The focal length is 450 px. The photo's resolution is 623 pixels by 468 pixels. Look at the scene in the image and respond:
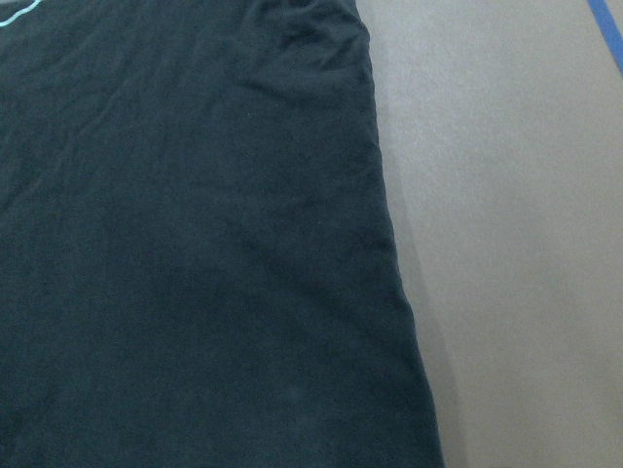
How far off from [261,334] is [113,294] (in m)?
0.086

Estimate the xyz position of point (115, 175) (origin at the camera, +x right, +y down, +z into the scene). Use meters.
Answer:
(-0.120, -0.035, 0.273)

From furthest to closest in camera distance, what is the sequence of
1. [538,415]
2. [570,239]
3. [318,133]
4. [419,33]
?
[419,33]
[318,133]
[570,239]
[538,415]

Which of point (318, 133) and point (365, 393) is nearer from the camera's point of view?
point (365, 393)

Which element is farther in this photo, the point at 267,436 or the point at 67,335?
the point at 67,335

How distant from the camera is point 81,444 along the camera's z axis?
0.708ft

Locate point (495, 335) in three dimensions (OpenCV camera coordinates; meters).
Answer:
(0.087, 0.049, 0.213)

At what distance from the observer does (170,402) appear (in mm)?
219

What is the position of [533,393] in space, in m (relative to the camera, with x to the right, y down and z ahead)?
(0.099, 0.072, 0.202)

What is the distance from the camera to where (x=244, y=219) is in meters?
0.251

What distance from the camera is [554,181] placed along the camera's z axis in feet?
0.782

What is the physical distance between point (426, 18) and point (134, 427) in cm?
29.4

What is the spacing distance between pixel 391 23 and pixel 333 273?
0.177m

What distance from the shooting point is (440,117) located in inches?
10.39

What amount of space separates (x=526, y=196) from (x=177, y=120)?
0.685 feet

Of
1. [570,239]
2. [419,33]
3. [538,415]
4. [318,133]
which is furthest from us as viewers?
[419,33]

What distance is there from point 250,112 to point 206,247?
0.091 meters

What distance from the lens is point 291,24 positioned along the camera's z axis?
0.978 ft

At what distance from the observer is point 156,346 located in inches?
9.07

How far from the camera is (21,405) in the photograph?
0.746 ft

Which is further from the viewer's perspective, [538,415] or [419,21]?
[419,21]

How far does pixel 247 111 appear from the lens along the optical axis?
0.918 feet

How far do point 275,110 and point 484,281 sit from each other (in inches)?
6.14
